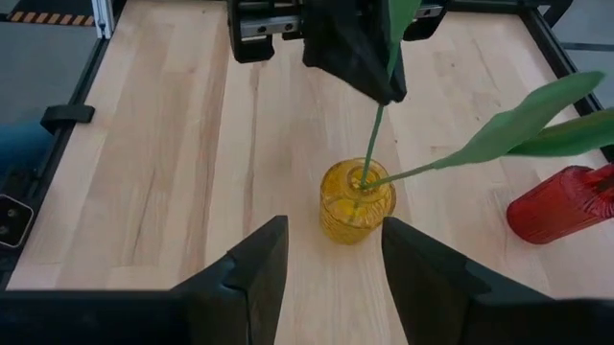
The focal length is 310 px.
Q1. how much do we translate the arm in the plane at right angles to the fingers to target the green stalk at (393, 49)
In centimetres, please. Return JSON. Use signs: + is left and up.
A1. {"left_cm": -4.7, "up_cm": 6.1}

Q2. From the tips of the fingers, how far forward along the approach axis is the red vase at (568, 204)? In centimetres, please. Return JSON.
A2. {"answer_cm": 17.5}

Q3. Is the yellow vase at (355, 207) positioned less than 30 centimeters from the arm's fingertips? Return JSON.
A3. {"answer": true}

Q4. Align with the red vase at (568, 204): left or right? Return JSON.
A4. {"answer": "right"}

Q5. How far does the hand need to go straight ahead to be even with the green stalk at (393, 49)? In centimetres, please. Return JSON.
A5. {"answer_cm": 13.3}

